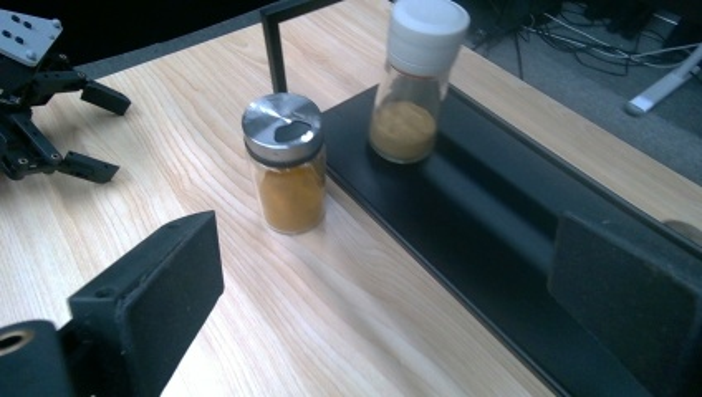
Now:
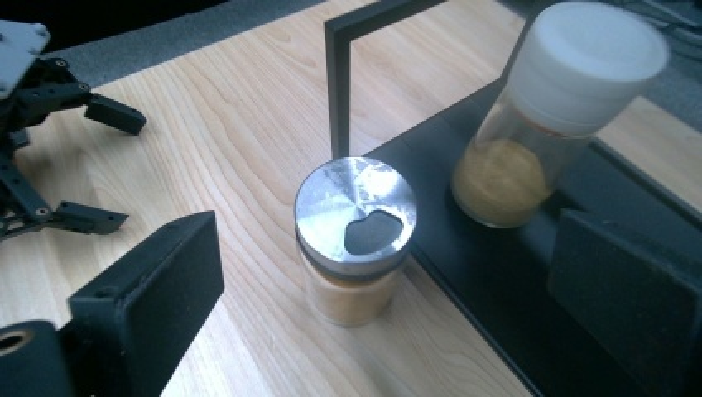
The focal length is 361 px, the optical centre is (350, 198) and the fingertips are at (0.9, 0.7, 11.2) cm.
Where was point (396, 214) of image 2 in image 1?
[307, 122]
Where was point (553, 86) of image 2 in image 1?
[409, 44]
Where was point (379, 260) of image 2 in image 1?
[296, 146]
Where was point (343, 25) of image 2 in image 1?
[273, 12]
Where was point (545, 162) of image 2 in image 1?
[422, 104]
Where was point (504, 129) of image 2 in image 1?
[393, 86]
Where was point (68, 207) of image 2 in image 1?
[74, 156]
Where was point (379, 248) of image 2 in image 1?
[296, 139]
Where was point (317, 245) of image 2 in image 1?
[256, 139]
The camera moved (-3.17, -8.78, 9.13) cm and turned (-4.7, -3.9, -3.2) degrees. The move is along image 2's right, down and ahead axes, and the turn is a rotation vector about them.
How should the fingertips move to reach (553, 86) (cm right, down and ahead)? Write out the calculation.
Match in image 1: (409, 44)
Lens distortion: small
With the camera's turn undone = (409, 44) rotated by (4.7, 3.9, 3.2) degrees = (447, 10)
Shift in x = 447 - 553 = -106 px
Pixels from centre = 447 - 350 = 97 px
Depth = (focal length · move right - pixels from centre · move ahead) / shift = (361 · (-3.17) - 97 · 9.13) / (-106) = (-1144.37 - 885.61) / (-106) = -2029.98 / (-106) = 19.2 cm
Right of the camera = (x - centre x) · depth / focal length = (553 - 350) · 19.2 / 361 = 10.8 cm
Down from the camera = (y - centre y) · depth / focal length = (86 - 198) · 19.2 / 361 = -6.0 cm
From the fingertips = (right, down, depth) - fingertips = (10.8, -6.0, 19.2) - (0.9, 0.7, 11.2) = (9.9, -6.7, 8.0) cm
Would closing now pinch that exact spot? no
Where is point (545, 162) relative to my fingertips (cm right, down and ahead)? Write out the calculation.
Match in image 1: (422, 104)
Lens distortion: small
With the camera's turn undone = (422, 104) rotated by (4.7, 3.9, 3.2) degrees = (456, 75)
Shift in x = 456 - 545 = -89 px
Pixels from centre = 456 - 350 = 106 px
Depth = (focal length · move right - pixels from centre · move ahead) / shift = (361 · (-3.17) - 106 · 9.13) / (-89) = (-1144.37 - 967.78) / (-89) = -2112.15 / (-89) = 23.7 cm
Right of the camera = (x - centre x) · depth / focal length = (545 - 350) · 23.7 / 361 = 12.8 cm
Down from the camera = (y - centre y) · depth / focal length = (162 - 198) · 23.7 / 361 = -2.4 cm
From the fingertips = (right, down, depth) - fingertips = (12.8, -2.4, 23.7) - (0.9, 0.7, 11.2) = (11.9, -3.1, 12.5) cm
Would closing now pinch that exact spot? no
